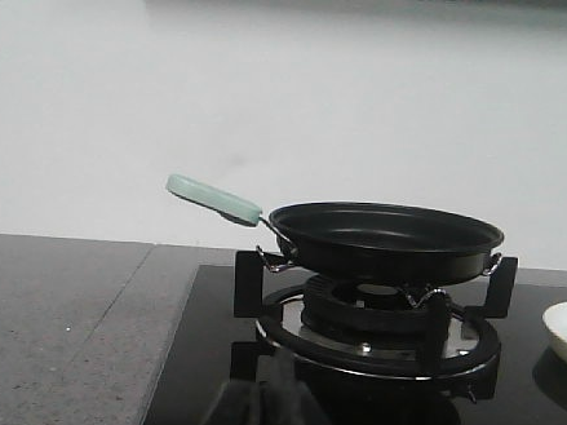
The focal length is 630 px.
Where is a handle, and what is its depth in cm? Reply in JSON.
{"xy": [231, 207], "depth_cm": 38.1}
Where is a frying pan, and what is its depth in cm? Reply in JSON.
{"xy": [342, 244], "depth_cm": 39.6}
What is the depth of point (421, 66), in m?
0.69
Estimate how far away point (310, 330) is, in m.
0.45
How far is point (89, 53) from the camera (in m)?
0.68
